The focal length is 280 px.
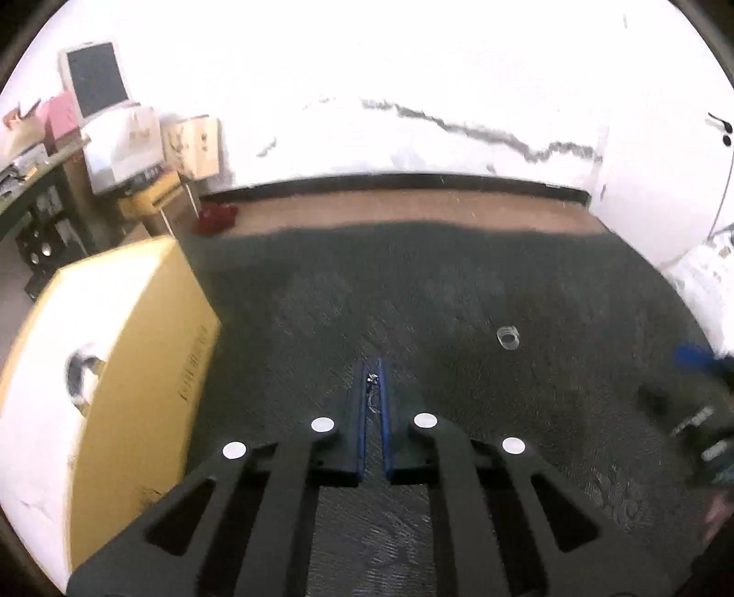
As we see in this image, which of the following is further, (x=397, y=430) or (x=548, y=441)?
(x=548, y=441)

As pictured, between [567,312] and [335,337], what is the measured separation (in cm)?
25.4

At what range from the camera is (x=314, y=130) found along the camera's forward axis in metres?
1.238

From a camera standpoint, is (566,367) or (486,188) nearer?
(566,367)

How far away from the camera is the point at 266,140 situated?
1256mm

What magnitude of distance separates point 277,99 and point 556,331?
1487 millimetres

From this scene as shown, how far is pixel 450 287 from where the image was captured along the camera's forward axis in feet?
0.961

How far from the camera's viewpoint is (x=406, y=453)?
0.233 feet

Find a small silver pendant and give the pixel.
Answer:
[373, 395]

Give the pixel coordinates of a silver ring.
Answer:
(508,338)

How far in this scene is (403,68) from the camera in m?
1.005

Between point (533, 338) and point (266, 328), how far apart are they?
26.2 centimetres

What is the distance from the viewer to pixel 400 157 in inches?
53.01

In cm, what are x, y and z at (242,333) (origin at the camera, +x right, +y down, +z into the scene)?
(-12.5, 3.5, 25.9)

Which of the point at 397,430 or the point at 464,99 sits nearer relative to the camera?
the point at 397,430

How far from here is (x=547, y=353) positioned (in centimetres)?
22.6

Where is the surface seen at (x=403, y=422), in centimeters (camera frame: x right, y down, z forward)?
(1.1, 3.9, 8.3)

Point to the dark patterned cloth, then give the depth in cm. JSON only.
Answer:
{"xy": [459, 294], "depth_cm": 28.5}

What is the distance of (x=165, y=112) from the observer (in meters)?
1.023

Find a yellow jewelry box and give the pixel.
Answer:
(115, 368)

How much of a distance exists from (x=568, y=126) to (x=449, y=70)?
77.3 cm
